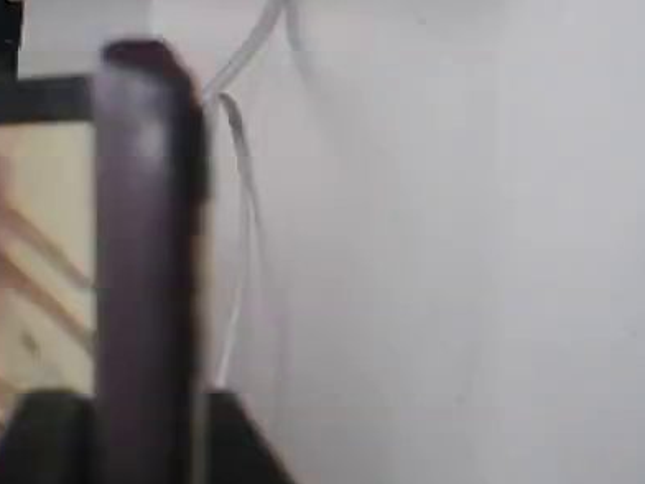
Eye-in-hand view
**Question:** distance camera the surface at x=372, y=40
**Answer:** 55 cm.

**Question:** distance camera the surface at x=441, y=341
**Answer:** 47 cm.

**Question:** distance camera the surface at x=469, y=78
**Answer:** 46 cm.

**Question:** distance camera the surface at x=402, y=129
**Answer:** 51 cm.

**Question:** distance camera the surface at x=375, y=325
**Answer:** 53 cm.

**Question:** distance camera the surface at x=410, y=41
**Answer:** 51 cm.

